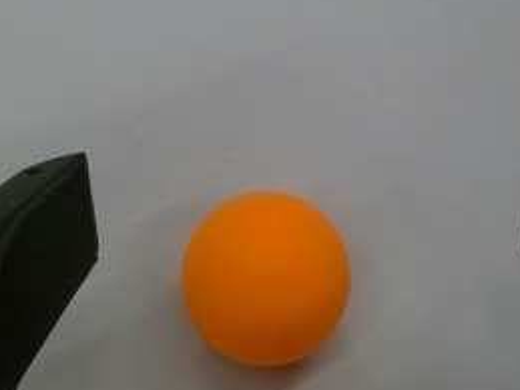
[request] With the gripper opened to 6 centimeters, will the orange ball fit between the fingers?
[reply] Yes.
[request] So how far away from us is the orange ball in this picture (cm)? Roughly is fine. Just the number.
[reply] 9
